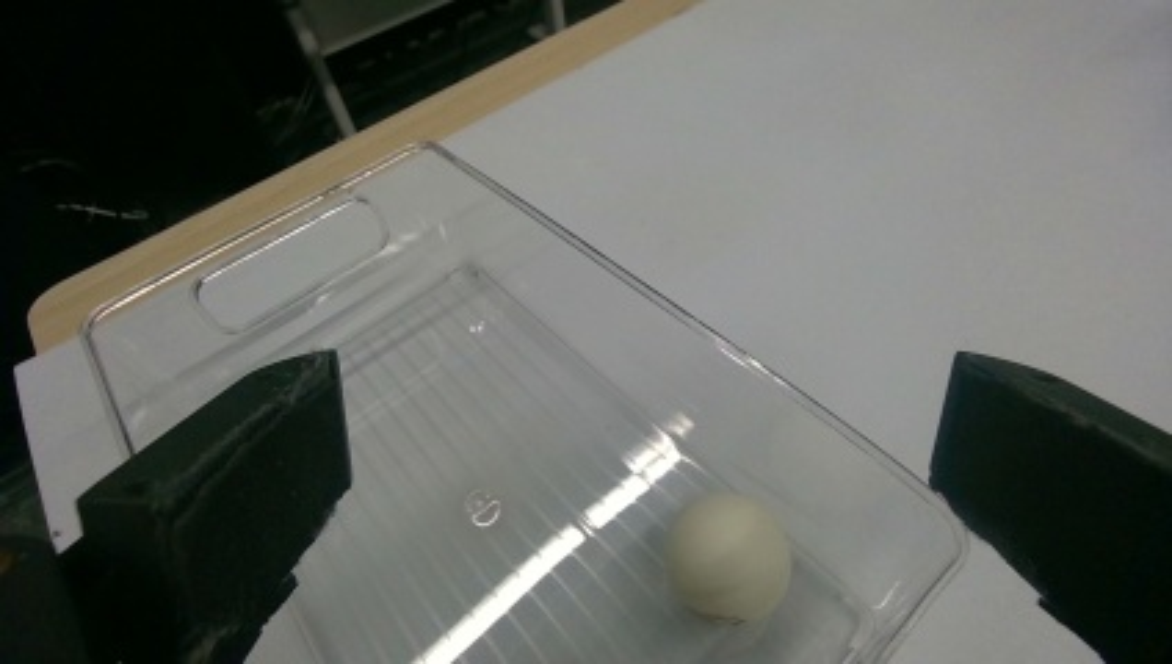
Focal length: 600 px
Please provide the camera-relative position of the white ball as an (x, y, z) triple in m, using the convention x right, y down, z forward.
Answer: [0.044, 0.069, 0.176]
